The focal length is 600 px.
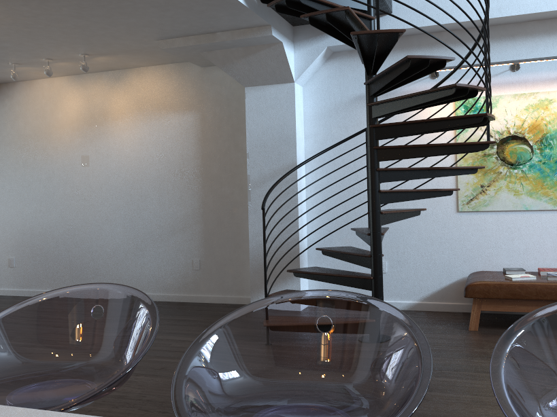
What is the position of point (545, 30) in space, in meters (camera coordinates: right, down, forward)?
(2.70, -1.81, 6.09)

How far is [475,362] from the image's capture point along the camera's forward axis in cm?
450

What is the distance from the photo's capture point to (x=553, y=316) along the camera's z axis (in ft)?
4.17

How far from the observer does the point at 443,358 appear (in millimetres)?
4610

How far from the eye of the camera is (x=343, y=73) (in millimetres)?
6791

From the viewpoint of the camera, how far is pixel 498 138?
20.5 feet

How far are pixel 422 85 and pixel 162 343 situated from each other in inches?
149

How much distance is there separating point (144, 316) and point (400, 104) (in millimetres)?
3753

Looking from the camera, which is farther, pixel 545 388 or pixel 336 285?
pixel 336 285

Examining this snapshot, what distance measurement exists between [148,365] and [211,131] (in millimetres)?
3462

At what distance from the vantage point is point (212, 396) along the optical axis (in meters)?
1.30

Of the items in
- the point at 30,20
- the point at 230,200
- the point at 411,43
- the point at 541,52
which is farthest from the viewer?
the point at 230,200

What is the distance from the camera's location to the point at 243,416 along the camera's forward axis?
1261 millimetres

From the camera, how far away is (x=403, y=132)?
5026 millimetres

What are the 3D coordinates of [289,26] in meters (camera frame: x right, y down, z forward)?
(0.12, -1.99, 6.54)

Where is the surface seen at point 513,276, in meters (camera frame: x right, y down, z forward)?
(2.17, 0.62, 5.61)

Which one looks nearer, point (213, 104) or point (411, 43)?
point (411, 43)

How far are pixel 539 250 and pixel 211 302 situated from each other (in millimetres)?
3751

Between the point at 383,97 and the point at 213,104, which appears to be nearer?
the point at 383,97

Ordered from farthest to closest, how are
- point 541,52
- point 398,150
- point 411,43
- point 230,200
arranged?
point 230,200
point 411,43
point 541,52
point 398,150

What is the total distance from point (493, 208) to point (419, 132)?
6.00 feet

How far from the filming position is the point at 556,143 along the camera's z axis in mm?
6072

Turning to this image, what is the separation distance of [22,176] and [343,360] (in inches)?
311
